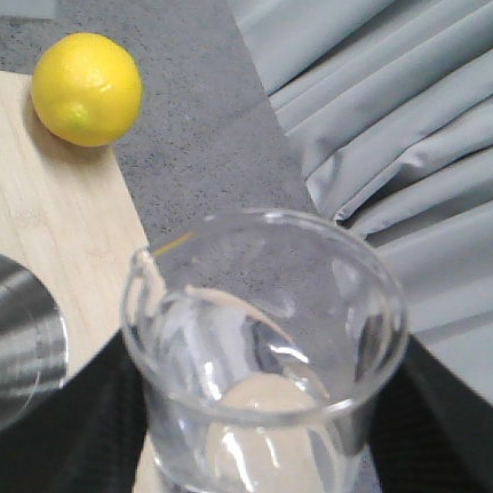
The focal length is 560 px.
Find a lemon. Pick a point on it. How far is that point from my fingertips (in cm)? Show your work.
Where the fingertips would meet: at (269, 358), depth ~ 11.7 cm
Lemon: at (85, 84), depth ~ 32.4 cm
Forward = object depth - fingertip depth = 32.4 - 11.7 = 20.7 cm
Right of the fingertips ~ -10.5 cm
Down from the fingertips ~ -10.2 cm
Straight-line distance = sqrt(forward**2 + right**2 + down**2) = sqrt(20.7**2 + (-10.5)**2 + (-10.2)**2) = 25.4 cm
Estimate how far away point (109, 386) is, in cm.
8.6
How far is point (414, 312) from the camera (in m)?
0.67
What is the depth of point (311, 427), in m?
0.09
